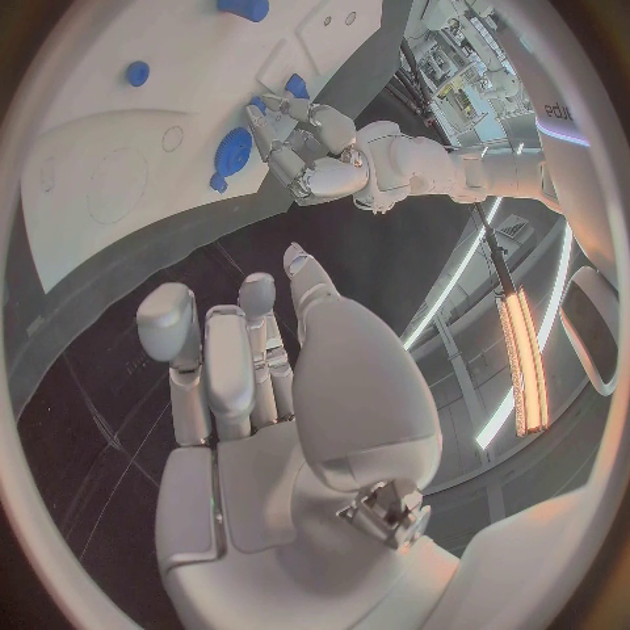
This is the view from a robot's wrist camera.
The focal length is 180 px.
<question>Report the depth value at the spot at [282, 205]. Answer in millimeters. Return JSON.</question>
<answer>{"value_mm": 639}</answer>
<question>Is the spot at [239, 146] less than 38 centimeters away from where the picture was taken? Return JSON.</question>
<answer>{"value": true}</answer>
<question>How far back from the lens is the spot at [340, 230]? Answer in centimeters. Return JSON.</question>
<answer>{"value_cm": 88.6}</answer>
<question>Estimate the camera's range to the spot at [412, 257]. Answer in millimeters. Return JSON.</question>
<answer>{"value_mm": 959}</answer>
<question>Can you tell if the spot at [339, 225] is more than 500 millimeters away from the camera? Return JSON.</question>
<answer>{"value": true}</answer>
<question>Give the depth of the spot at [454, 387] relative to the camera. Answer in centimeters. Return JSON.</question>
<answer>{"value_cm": 189.3}</answer>
